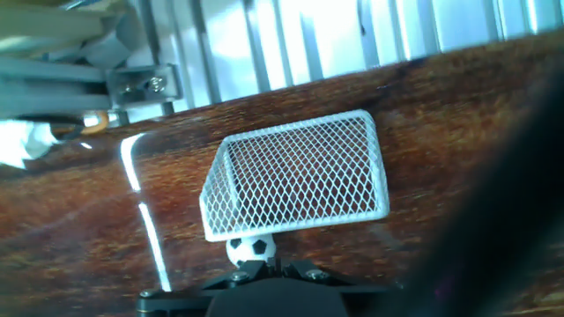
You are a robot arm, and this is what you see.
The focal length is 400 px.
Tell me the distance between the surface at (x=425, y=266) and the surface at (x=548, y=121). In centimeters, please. Approximately 12.2 centimeters.
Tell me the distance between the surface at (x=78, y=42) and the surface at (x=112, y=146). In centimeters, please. Approximately 8.4 centimeters.
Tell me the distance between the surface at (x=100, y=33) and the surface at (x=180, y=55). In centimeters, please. Approximately 6.0 centimeters.
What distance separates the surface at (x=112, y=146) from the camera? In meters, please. Approximately 0.330 meters.
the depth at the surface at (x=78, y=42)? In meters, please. Approximately 0.293 meters.
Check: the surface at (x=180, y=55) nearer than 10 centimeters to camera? No.
